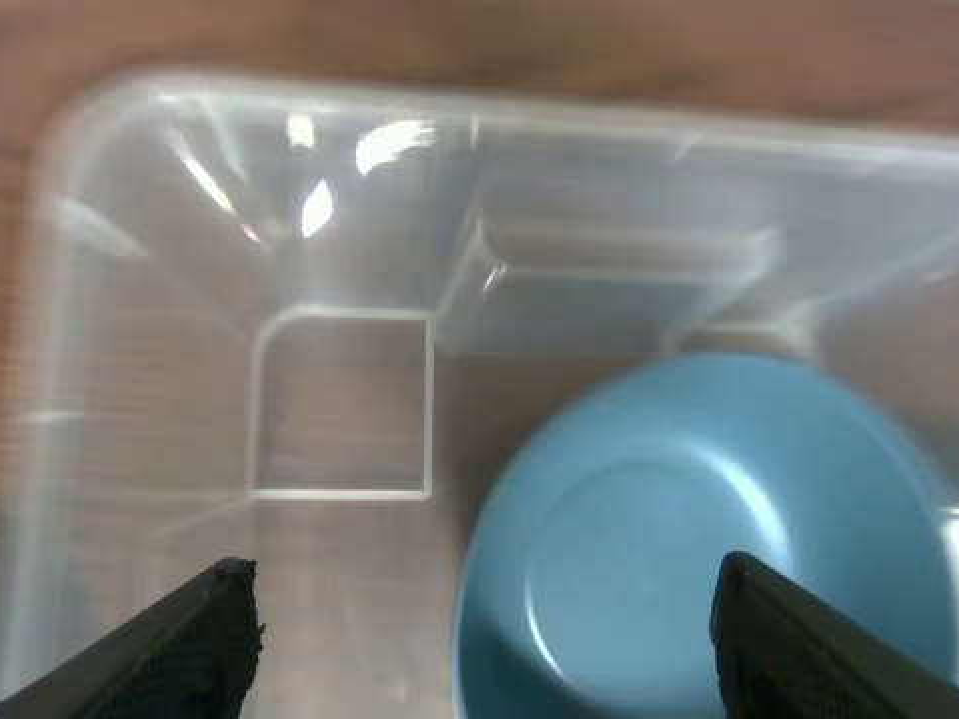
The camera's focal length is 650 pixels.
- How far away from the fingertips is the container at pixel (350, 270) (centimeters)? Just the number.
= 15.5
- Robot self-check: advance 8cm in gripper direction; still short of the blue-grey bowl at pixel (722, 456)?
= Yep.
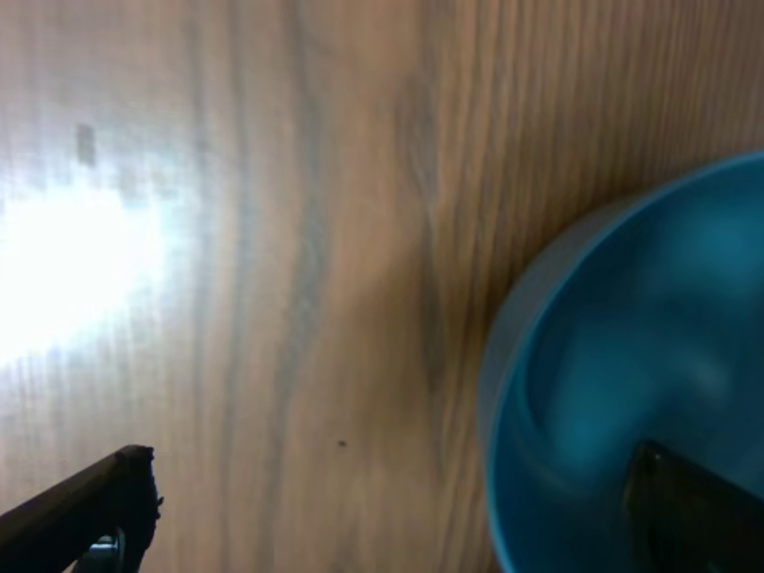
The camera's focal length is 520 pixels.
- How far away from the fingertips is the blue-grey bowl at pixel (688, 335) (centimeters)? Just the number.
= 17.2
